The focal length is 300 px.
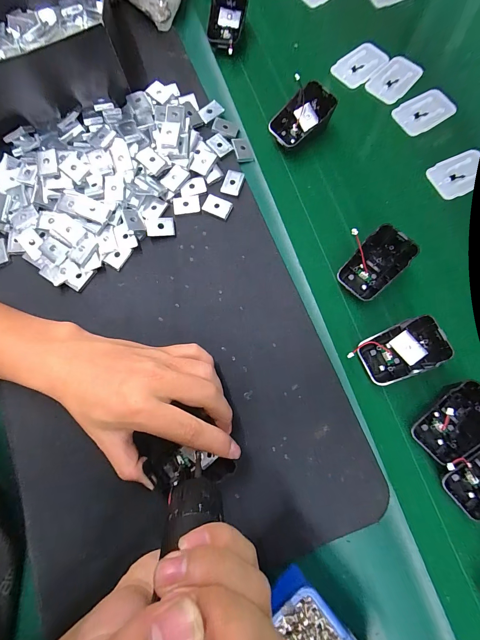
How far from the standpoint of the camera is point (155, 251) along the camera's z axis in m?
0.311

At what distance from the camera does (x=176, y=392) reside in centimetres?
21.5

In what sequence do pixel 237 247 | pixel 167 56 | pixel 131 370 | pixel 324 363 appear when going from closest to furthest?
pixel 131 370 → pixel 324 363 → pixel 237 247 → pixel 167 56

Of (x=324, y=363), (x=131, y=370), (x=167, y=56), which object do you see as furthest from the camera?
(x=167, y=56)

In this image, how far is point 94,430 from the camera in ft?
0.725

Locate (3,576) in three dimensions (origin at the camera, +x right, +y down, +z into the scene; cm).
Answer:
(-18.7, 20.3, 23.4)

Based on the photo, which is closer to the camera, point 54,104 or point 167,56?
point 54,104

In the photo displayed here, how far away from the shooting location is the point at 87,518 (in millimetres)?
255

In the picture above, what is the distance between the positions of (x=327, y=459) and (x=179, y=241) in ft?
0.835

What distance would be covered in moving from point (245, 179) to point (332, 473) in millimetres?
305

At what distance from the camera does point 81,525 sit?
0.827ft

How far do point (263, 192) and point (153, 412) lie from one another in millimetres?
256

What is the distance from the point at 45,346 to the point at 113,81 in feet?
0.969

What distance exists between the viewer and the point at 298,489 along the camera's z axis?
25.0 cm

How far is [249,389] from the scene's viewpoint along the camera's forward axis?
27.4 cm

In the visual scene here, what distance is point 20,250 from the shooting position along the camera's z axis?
0.310 m

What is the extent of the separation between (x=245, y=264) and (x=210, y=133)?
6.39 inches

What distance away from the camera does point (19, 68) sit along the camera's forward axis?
0.281m

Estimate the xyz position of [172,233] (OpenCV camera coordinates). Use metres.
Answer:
(-0.071, -0.091, 0.311)

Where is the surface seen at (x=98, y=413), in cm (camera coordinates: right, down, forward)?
(-9.9, 6.6, 20.8)

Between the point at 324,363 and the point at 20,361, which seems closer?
the point at 20,361

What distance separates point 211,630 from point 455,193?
0.415m

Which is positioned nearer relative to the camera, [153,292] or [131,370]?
[131,370]
